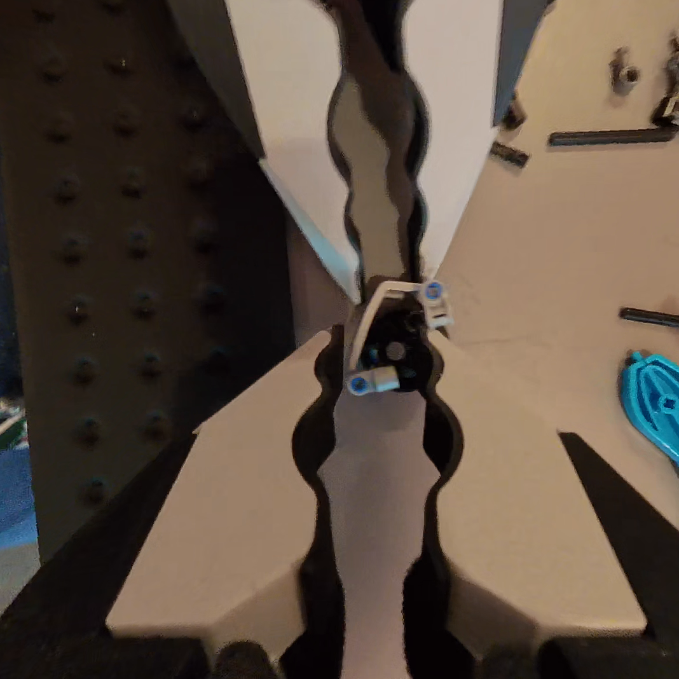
Prompt: Which is nearest the camera out of point x=569, y=188 and point x=545, y=460?
Response: That's point x=545, y=460.

Prompt: Which is nearer in depth, point x=307, y=442 or point x=65, y=432?
Response: It's point x=307, y=442.

Prompt: Who's closer to the camera, point x=105, y=159 or point x=627, y=509?
Response: Point x=627, y=509, by the look of it.

Prompt: Would you say point x=81, y=152 lies more than 9 centimetres from where the camera is? (Y/N)
Response: Y

Prompt: Between point x=569, y=188 and point x=105, y=159, what's the distance, in cm?
Response: My estimate is 17.3 centimetres.

Prompt: How far is point x=307, y=442 located from point x=627, y=509, in cm?
Response: Approximately 5.5 centimetres.

